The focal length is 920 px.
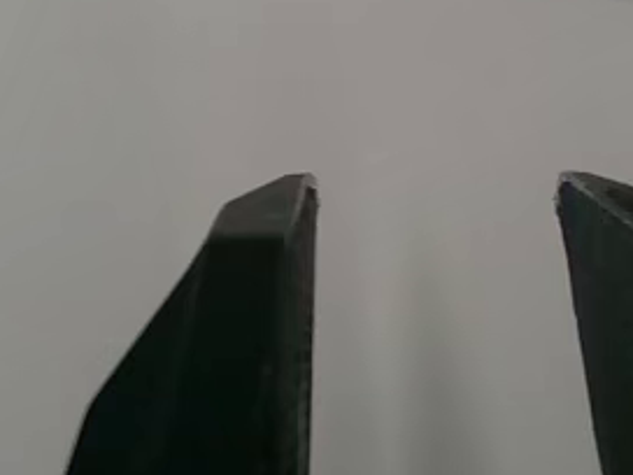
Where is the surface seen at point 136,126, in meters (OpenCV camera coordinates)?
(-0.035, -0.022, 0.182)

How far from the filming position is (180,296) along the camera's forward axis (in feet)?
0.24

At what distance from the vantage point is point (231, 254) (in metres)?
0.08

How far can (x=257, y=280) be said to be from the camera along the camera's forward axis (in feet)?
0.24

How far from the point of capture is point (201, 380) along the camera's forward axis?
2.65 inches

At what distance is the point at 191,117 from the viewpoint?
18.0 centimetres

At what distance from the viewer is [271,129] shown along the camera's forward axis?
0.579 ft

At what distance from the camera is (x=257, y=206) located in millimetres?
86

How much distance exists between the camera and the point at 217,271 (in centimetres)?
7.4

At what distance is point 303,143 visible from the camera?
17.5 cm

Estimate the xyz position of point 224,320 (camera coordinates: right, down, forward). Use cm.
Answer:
(-0.7, 0.6, 7.1)
